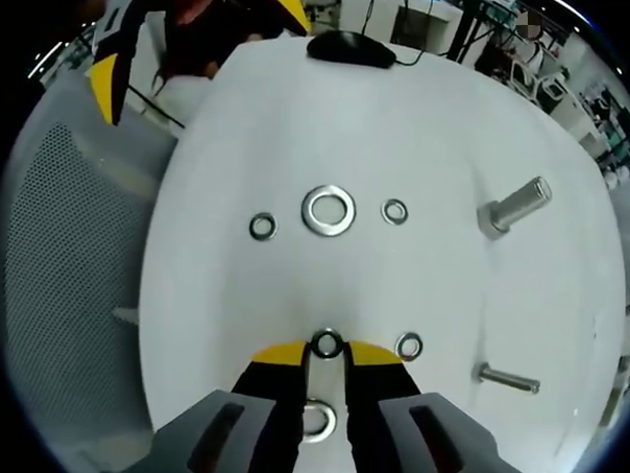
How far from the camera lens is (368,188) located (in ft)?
0.496

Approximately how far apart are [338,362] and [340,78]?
261 millimetres

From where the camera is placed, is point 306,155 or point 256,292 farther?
point 306,155

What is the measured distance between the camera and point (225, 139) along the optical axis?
0.170 metres

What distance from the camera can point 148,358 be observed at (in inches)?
4.48

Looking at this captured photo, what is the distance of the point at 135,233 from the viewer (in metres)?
0.155

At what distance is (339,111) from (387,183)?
0.085m

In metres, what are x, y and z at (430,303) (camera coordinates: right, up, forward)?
(0.075, -0.043, 0.126)

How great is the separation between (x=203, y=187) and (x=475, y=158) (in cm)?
24.5

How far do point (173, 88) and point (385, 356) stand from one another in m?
0.900

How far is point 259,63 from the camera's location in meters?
0.214

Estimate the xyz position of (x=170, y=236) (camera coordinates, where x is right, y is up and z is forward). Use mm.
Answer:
(-110, 1, 143)

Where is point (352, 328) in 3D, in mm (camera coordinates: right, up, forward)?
(22, -55, 123)

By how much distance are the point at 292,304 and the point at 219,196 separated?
0.307 ft

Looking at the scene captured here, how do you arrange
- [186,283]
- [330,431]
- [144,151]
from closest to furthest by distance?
[330,431]
[186,283]
[144,151]

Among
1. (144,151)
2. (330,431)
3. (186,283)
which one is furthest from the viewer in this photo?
(144,151)

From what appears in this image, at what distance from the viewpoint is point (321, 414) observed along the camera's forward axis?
0.344 ft

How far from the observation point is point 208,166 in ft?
0.528

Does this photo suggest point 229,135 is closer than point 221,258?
No

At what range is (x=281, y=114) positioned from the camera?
0.581 feet

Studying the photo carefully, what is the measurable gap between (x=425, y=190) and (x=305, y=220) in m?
0.093

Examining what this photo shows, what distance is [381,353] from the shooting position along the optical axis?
87 mm
